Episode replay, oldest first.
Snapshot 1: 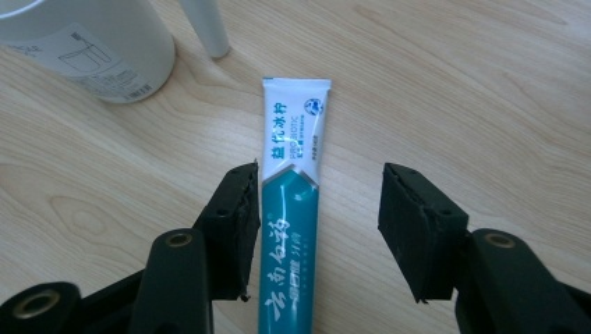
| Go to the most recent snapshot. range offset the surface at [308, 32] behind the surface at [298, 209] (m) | 0.042 |
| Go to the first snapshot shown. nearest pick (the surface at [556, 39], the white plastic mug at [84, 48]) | white plastic mug at [84, 48] |
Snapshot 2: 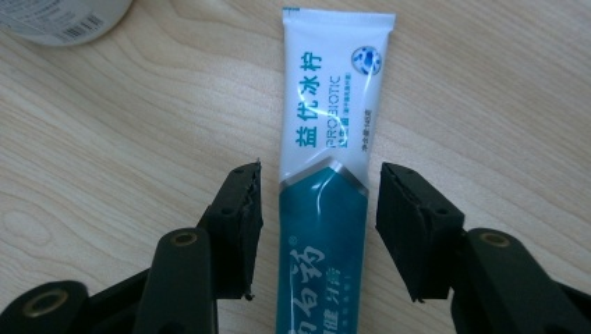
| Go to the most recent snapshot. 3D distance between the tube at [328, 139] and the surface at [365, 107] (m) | 0.019 |
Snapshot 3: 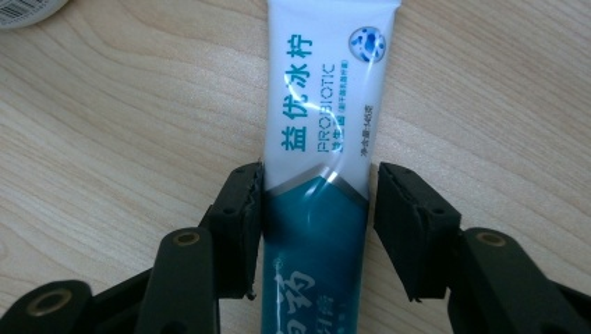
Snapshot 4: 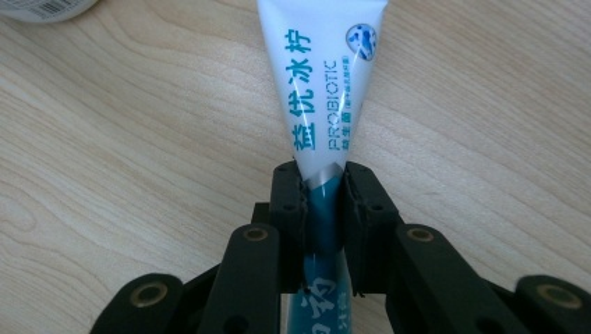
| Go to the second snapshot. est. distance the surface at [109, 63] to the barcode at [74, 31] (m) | 0.017 |
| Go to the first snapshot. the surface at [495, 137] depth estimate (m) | 0.203 |
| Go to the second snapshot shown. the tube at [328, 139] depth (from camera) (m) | 0.115 |
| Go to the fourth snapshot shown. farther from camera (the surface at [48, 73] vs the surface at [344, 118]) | surface at [48, 73] |
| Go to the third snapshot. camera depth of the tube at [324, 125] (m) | 0.096 |
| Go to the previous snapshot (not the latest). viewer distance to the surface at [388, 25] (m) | 0.098 |
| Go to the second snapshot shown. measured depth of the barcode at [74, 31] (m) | 0.121 |
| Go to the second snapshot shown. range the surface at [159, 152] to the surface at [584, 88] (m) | 0.187 |
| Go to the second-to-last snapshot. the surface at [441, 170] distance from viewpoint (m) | 0.112 |
